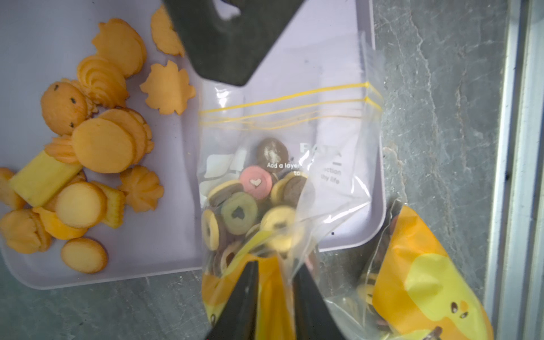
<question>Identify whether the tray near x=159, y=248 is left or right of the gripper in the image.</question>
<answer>left</answer>
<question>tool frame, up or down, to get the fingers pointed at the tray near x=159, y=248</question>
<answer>down</answer>
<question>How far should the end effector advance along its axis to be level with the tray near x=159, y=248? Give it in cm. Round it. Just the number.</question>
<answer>8</answer>
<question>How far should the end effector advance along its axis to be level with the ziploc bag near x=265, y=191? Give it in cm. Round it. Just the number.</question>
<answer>7</answer>
